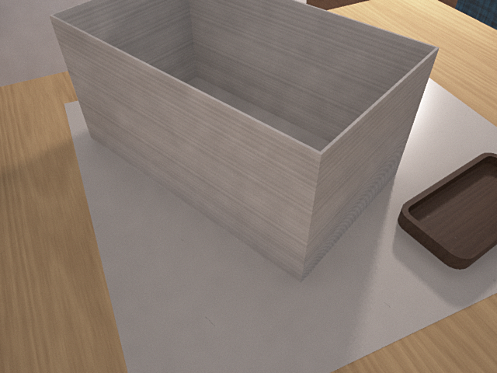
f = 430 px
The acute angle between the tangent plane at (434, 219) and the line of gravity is 90 degrees.
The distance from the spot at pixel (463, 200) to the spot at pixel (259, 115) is 7.6 inches.
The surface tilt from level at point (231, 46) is 90 degrees.
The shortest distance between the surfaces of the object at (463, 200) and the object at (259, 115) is 0.9 inches.
